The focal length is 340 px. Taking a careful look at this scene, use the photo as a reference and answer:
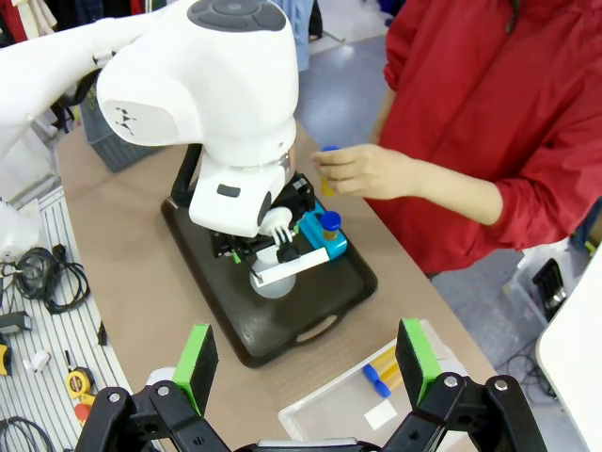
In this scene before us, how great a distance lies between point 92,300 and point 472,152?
0.89 meters

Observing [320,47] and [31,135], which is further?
[320,47]

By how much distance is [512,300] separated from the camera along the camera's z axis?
1.54 meters

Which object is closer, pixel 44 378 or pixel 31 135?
pixel 44 378

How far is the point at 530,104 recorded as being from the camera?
1.312ft

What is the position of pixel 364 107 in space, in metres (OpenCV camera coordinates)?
(0.405, -0.804, 2.086)

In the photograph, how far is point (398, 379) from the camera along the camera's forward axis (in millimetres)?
554

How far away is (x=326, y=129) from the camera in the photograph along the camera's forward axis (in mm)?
1986

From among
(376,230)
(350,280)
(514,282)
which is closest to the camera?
(350,280)

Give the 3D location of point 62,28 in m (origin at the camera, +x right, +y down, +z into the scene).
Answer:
(-1.261, -1.073, 1.243)

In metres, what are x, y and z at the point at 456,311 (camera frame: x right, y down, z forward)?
(0.753, 0.382, 1.517)

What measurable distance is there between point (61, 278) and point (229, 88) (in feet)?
2.71

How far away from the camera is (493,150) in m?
0.48

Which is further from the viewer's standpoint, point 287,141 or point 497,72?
point 497,72

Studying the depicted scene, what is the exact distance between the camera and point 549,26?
324mm

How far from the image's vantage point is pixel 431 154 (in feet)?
1.90

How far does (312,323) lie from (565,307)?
598mm

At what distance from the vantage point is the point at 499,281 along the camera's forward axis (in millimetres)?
1593

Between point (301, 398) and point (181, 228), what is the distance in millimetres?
406

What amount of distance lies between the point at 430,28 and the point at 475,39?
0.09 meters

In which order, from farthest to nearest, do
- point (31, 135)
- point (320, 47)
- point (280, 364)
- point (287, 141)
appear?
1. point (320, 47)
2. point (31, 135)
3. point (280, 364)
4. point (287, 141)

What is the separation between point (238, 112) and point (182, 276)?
470 millimetres

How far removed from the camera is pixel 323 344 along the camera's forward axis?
23.10 inches
